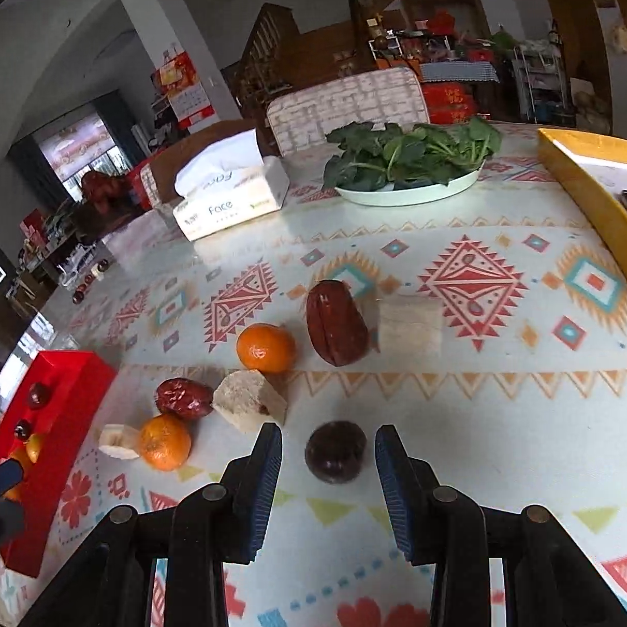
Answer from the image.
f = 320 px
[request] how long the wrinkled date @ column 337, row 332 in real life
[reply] The longest measurement of the wrinkled date @ column 337, row 332 is around 1.8 in.
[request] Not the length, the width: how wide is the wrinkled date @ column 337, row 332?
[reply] A grasp on the wrinkled date @ column 337, row 332 requires a jaw opening of about 1.1 in.
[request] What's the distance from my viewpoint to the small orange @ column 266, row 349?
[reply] The estimated depth of the small orange @ column 266, row 349 from the camera is 6.7 in.
